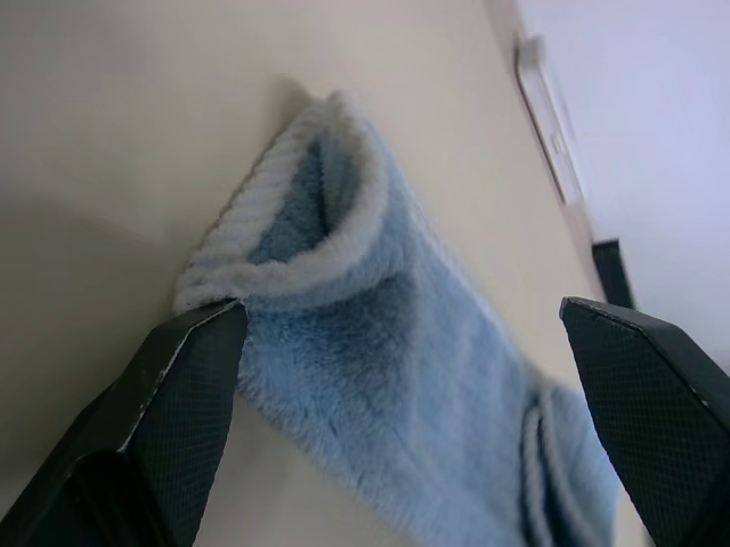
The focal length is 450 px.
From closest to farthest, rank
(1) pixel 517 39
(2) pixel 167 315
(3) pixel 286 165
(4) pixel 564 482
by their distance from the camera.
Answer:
(2) pixel 167 315, (3) pixel 286 165, (4) pixel 564 482, (1) pixel 517 39

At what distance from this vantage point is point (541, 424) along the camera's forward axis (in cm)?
23.4

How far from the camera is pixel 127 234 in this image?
0.268ft

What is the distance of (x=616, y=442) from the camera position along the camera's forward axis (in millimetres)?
80

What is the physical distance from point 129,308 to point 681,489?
0.302 feet

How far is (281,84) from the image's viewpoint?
12.2 centimetres

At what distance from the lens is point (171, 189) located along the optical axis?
8.9cm

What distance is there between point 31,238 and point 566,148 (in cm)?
52.2

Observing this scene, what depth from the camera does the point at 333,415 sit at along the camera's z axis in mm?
106

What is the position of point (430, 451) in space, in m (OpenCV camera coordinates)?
(0.020, 0.055, 0.141)

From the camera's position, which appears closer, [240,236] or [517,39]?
[240,236]

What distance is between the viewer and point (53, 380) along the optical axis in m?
0.069

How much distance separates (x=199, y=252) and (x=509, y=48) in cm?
45.4

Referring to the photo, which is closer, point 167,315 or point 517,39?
point 167,315

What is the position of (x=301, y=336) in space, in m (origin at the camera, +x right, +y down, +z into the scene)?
(-0.015, 0.014, 0.105)

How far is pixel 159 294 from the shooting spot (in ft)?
0.276

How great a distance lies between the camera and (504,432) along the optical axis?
20.4cm

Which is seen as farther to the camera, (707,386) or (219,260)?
(219,260)

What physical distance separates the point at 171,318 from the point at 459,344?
12.5cm

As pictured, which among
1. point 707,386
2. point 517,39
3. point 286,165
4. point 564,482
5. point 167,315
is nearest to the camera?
point 707,386

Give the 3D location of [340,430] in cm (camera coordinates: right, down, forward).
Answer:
(-0.6, 3.7, 10.7)

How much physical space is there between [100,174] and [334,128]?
0.060 m
